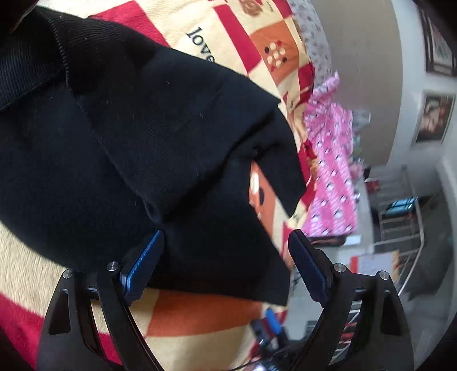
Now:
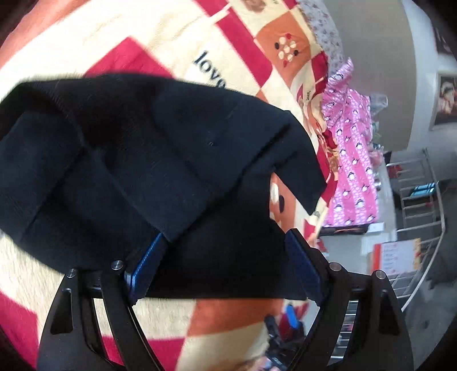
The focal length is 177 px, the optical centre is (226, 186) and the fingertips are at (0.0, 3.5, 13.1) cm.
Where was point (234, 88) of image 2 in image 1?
[223, 65]
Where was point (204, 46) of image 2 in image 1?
[199, 24]
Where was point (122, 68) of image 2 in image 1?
[121, 22]
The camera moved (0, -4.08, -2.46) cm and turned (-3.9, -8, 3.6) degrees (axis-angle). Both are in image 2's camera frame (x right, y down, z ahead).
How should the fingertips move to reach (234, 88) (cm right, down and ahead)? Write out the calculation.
Same point in image 1: (223, 65)
Lens distortion: too large to triangulate
Depth ~ 20.6 cm
Right of the camera ~ 1.1 cm
Down from the camera ~ -12.9 cm
From the fingertips = (right, down, depth) - fingertips = (1.1, -12.9, 20.6) - (0.0, 3.5, 13.1) = (1.1, -16.4, 7.5) cm
Is that point where the fingertips would close? no
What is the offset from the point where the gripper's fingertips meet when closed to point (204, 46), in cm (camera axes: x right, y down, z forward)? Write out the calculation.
Same point in image 1: (199, 24)
Lens distortion: too large to triangulate
Depth ~ 16.0 cm
Right of the camera ~ -2.6 cm
Down from the camera ~ -16.8 cm
From the fingertips = (right, down, depth) - fingertips = (-2.6, -16.8, 16.0) - (0.0, 3.5, 13.1) = (-2.6, -20.3, 2.9) cm
Is that point where the fingertips would close? no
